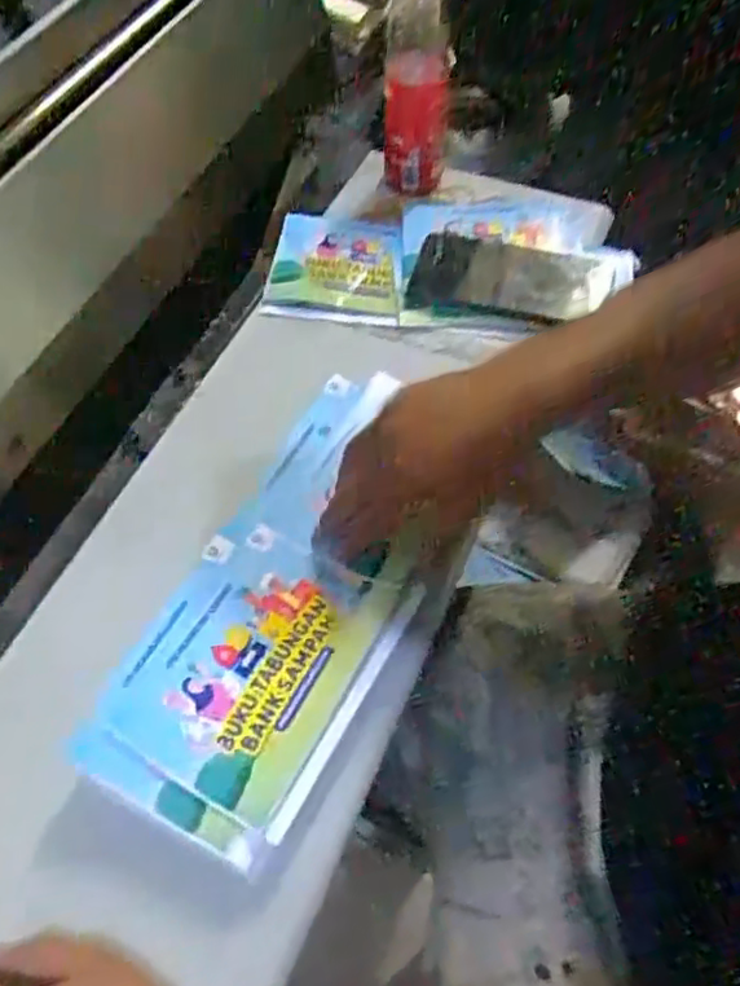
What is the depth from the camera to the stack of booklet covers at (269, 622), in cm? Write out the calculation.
Edges: (400, 384), (127, 803)
Real span parallel to the image plane ≈ 31.0 cm
Span in pixels = √((400 - 127)² + (803 - 384)²) = 500 px
Focal length ≈ 790 px
Depth = focal length × real span / span in pixels = 790 × 31.0 / 500 = 49.0 cm
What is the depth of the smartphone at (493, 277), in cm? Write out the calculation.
Edges: (412, 269), (590, 292)
Real span parallel to the image plane ≈ 14.9 cm
Span in pixels = √((590 - 412)² + (292 - 269)²) = 179 px
Depth = focal length × real span / span in pixels = 790 × 14.9 / 179 = 65.8 cm
